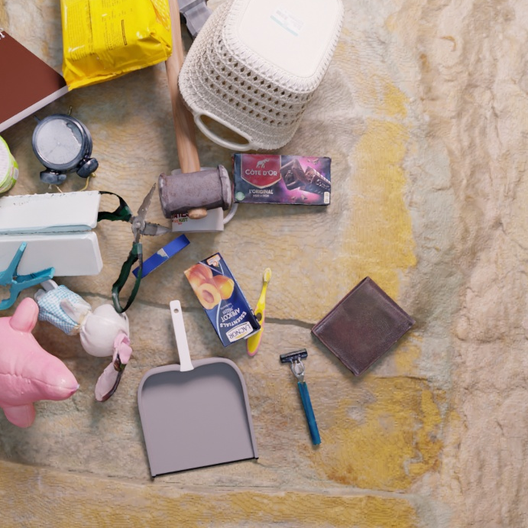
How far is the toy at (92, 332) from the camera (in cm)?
103.8
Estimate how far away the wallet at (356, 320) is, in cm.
104.4
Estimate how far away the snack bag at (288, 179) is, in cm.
104.2
